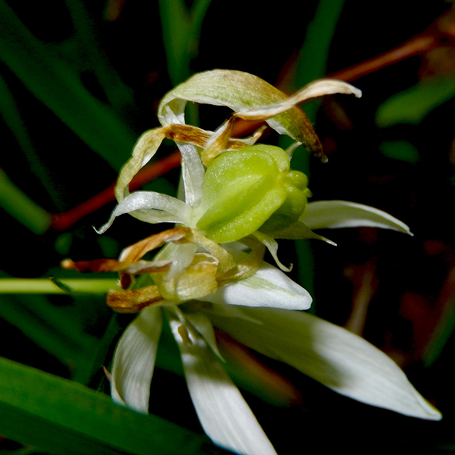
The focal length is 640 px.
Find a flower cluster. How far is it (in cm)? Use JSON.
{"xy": [234, 264], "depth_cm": 4.6}
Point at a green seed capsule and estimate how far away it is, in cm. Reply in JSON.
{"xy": [250, 194], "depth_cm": 4.5}
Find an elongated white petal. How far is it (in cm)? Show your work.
Position in the image: (328, 357)
Opposite edges: (215, 306), (440, 415)
Size in the image = √((440 - 215)² + (415 - 306)²) = 250 px
True size ≈ 2.1 cm
Depth = focal length × true size / size in the image = 640 × 2.1 / 250 = 5.4 cm
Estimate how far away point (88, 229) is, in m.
0.072
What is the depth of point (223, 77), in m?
0.044
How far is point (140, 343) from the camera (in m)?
0.051
